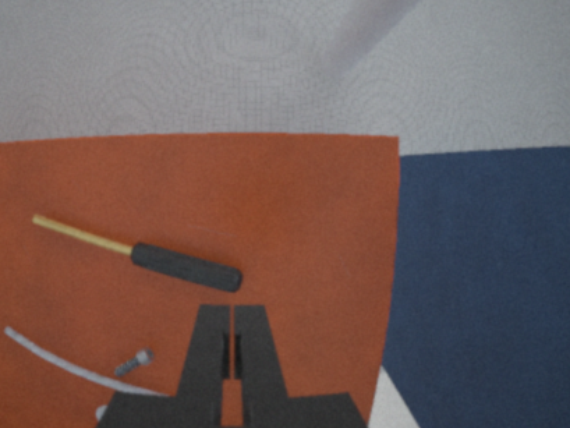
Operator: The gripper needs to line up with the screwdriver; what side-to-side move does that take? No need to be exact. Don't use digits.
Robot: four centimetres to the left
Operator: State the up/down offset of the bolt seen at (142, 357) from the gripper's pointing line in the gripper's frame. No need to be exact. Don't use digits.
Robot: six centimetres down
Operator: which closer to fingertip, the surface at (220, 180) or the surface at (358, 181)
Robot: the surface at (220, 180)
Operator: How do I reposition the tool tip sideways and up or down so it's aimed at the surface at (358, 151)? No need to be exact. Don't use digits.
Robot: eight centimetres to the right, eight centimetres up
